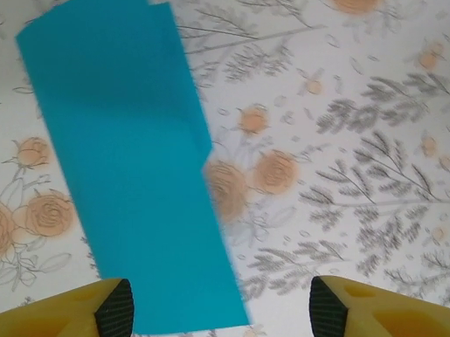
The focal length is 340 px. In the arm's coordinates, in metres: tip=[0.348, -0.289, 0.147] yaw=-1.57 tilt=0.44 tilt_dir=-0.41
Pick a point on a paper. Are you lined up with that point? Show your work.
Paper: at (107, 68)
Spot straight below the gripper: (181, 210)
Offset right in the image ≈ -0.042 m
Offset up in the image ≈ 0.088 m
Image right, in the arm's axes = (cos(yaw), sin(yaw)) = (cos(-1.57), sin(-1.57)) = (0.001, -1.000)
Image up, in the arm's axes = (-sin(yaw), cos(yaw)) = (1.000, 0.001)
Move = offset right × image right + offset up × image up = -0.042 × (0.001, -1.000) + 0.088 × (1.000, 0.001) = (0.088, 0.042) m
Target = tip + move = (0.348, -0.289) + (0.088, 0.042) = (0.436, -0.247) m
Length of the move = √(0.088² + 0.042²) = 0.098 m
Lined up (within 0.02 m)? 0.098 ≥ 0.02, so no
